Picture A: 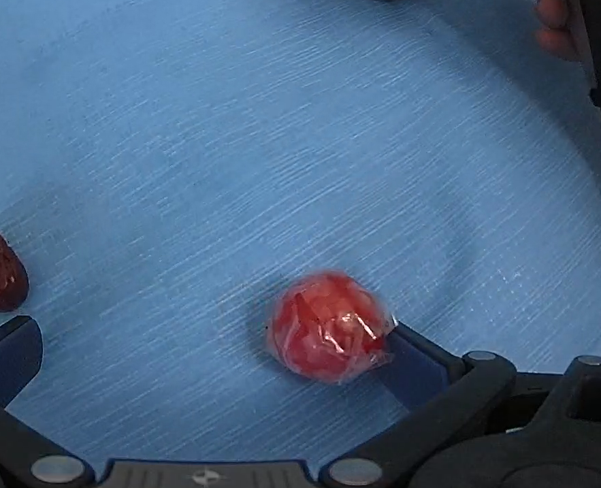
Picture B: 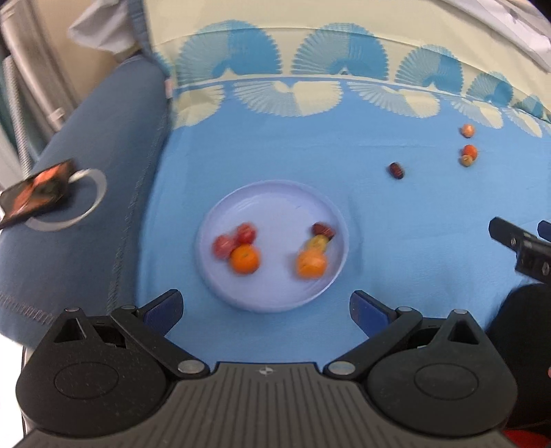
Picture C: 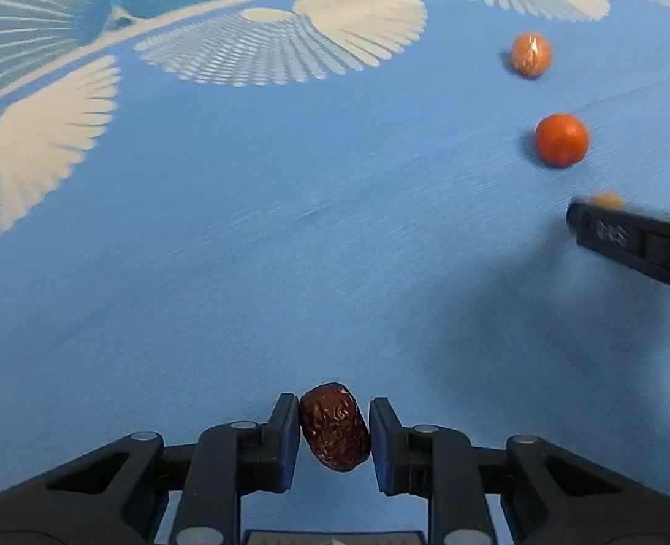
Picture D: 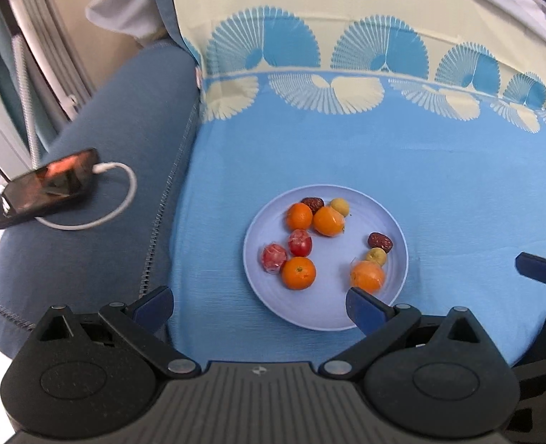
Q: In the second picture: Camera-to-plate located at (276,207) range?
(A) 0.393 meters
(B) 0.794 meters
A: A
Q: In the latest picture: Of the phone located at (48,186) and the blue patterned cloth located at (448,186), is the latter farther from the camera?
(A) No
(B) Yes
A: B
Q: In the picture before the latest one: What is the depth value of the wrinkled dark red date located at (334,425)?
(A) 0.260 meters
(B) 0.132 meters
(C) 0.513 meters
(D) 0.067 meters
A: B
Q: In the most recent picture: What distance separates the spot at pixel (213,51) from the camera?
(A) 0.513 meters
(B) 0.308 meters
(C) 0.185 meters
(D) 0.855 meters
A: A
